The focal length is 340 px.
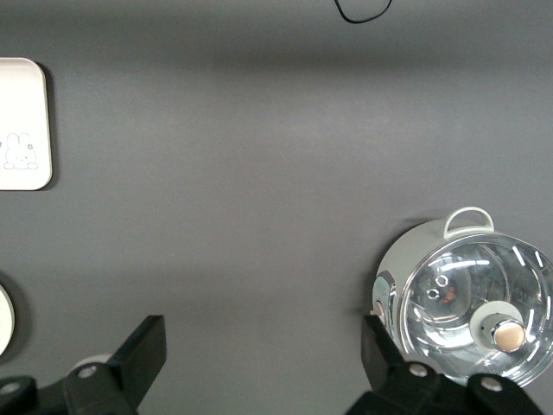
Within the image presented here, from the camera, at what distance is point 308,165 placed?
1.897 feet

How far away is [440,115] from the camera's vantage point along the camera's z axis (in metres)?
0.567

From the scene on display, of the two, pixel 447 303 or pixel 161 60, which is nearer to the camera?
pixel 447 303

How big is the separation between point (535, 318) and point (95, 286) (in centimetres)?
71.6

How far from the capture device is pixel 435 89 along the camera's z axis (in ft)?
1.846

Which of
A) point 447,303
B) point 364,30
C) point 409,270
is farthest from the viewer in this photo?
point 364,30

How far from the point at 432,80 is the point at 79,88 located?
0.600 m

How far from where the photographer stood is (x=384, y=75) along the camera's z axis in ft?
1.840

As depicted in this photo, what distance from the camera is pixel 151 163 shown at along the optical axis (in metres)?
0.580

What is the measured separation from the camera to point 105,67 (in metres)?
0.563

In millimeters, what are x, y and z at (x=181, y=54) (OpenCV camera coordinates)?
(-163, -261, 560)

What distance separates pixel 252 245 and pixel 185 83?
302mm

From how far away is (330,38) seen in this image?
1.822 feet

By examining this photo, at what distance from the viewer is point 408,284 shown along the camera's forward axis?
461mm

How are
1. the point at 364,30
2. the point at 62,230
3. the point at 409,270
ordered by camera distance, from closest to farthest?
1. the point at 409,270
2. the point at 364,30
3. the point at 62,230

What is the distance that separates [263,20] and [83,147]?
1.241ft

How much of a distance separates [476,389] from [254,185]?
50.6cm

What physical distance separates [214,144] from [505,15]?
530mm

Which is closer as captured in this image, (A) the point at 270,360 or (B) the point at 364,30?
(B) the point at 364,30

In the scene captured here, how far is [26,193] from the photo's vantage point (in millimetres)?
588

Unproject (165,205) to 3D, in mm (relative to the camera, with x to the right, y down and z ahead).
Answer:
(-199, -6, 588)

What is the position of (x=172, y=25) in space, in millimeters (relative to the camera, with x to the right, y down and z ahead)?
(-178, -307, 555)
